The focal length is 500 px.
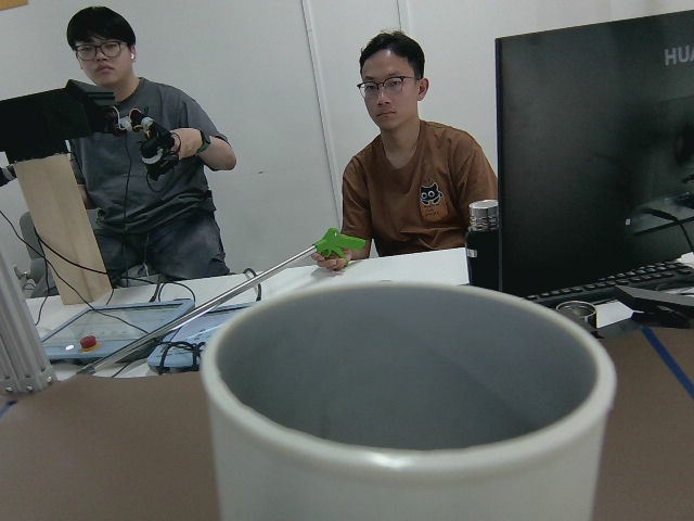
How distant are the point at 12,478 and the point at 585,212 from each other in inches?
28.28

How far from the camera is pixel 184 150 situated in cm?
148.2

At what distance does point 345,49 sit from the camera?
2294 mm

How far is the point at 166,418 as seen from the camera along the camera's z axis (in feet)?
1.91

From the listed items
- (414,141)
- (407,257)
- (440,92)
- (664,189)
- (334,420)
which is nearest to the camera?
(334,420)

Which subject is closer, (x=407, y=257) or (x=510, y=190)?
(x=510, y=190)

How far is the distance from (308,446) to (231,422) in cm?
1.8

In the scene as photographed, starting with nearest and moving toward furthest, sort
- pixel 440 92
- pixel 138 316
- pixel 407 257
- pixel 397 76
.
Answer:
pixel 138 316 < pixel 407 257 < pixel 397 76 < pixel 440 92

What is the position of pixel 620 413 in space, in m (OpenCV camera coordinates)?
(0.253, 0.143, 0.464)

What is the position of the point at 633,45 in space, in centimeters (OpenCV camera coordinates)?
(32.9, -24.6, 57.5)

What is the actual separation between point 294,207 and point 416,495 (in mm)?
2517

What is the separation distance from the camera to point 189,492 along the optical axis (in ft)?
1.51

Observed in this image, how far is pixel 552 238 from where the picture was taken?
633 millimetres

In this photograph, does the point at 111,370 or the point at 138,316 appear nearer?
the point at 111,370

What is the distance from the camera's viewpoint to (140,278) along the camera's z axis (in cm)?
164.9

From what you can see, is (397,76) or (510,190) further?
(397,76)

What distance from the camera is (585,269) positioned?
0.66 m

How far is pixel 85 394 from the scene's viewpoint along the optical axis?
2.186 feet

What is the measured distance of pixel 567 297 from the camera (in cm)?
83.9

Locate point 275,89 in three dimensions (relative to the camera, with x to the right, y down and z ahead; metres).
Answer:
(-0.343, -0.802, 2.375)

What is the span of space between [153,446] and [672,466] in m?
0.49

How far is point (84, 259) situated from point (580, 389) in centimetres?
146.6

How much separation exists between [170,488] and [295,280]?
0.79 meters
